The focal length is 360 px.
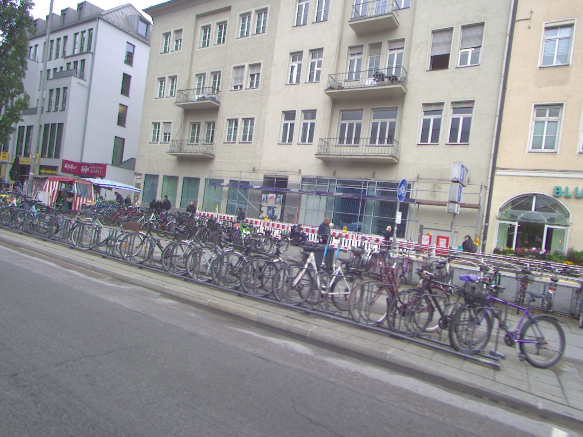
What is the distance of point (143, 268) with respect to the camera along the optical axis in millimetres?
8031

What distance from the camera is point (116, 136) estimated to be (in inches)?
1643

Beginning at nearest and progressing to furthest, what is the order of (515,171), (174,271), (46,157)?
(174,271), (515,171), (46,157)

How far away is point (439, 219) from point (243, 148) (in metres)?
15.0

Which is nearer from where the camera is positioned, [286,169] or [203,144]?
[286,169]

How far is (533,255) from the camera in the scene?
15.8 meters

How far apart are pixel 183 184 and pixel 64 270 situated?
2374cm

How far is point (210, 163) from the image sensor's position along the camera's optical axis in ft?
94.4

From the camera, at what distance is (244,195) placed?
25.0m

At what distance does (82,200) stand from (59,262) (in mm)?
16758

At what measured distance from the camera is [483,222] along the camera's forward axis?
17485mm

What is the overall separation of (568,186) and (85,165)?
41008 mm

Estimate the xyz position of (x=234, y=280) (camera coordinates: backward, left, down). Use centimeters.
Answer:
(-777, 120, 128)

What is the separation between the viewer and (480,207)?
55.2 feet

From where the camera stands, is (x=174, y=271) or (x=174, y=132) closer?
(x=174, y=271)

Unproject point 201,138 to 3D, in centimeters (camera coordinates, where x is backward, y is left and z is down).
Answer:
(-3007, 730, -624)

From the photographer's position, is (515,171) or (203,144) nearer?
(515,171)

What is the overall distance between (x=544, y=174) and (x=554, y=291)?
435 inches

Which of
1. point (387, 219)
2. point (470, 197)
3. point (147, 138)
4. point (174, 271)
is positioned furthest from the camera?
point (147, 138)

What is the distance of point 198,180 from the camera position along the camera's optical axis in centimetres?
3004

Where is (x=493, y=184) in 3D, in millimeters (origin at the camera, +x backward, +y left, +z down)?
(-17234, -10017, -1639)

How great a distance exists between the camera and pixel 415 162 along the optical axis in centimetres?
1969

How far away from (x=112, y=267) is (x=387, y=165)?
53.7 feet
